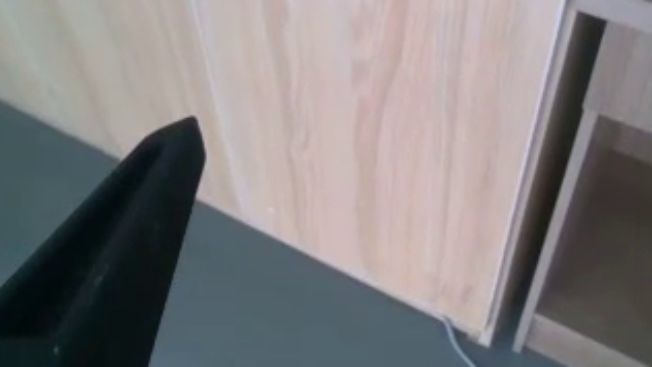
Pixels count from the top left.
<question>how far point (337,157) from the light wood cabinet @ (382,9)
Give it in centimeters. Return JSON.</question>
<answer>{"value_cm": 27.8}</answer>
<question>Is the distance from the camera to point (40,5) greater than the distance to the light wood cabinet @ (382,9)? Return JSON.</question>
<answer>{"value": true}</answer>
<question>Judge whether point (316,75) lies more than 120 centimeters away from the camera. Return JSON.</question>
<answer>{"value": false}</answer>
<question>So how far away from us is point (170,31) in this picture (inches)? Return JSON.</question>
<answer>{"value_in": 37.7}</answer>
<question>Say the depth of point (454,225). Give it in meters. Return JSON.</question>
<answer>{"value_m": 0.886}</answer>
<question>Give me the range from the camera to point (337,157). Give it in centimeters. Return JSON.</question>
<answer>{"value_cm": 93.1}</answer>
